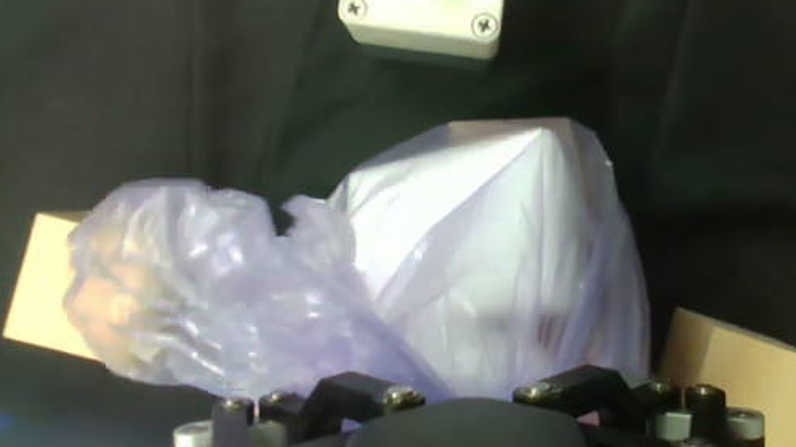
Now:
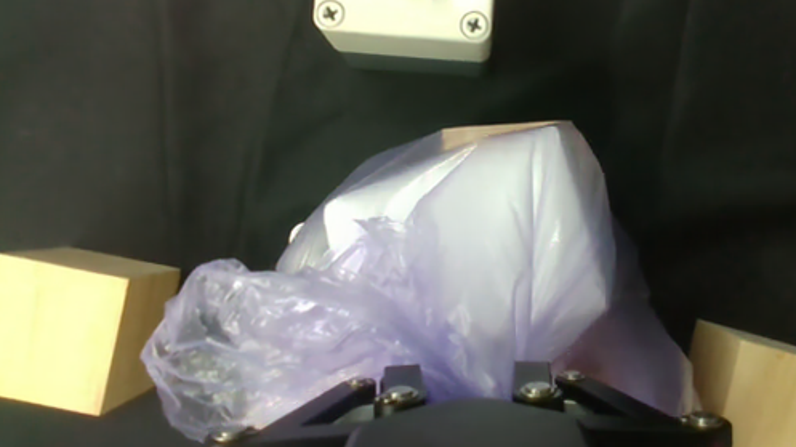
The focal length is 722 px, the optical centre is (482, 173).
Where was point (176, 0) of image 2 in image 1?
out of view
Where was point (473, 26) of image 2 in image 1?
[483, 26]
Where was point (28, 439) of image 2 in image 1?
[52, 387]
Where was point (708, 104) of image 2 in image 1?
[699, 108]
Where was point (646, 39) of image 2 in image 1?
[644, 44]
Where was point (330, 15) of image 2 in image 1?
[354, 9]
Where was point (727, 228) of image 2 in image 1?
[710, 223]
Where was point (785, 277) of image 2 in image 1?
[761, 272]
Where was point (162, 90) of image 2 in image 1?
[191, 69]
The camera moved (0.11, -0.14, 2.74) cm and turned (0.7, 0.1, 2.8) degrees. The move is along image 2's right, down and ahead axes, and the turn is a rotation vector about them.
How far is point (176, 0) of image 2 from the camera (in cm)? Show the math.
In image 1: out of view, so can't triangulate
Depth ~ 37.0 cm
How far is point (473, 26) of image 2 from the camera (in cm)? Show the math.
In image 1: (483, 26)
Lens distortion: small
Without the rotation = (483, 26) rotated by (-0.7, -0.1, -2.8) degrees = (475, 35)
Shift in y = 35 - 26 = 9 px, too small to triangulate
Depth ~ 29.3 cm
